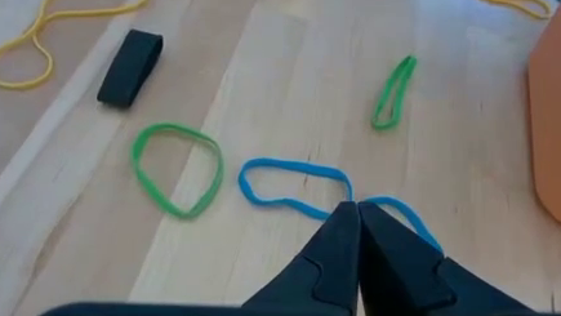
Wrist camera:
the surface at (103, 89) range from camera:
266 mm
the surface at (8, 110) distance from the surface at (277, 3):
210 mm
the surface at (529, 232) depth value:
265 mm
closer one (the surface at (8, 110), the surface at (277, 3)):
The surface at (8, 110)
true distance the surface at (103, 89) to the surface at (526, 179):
293 mm
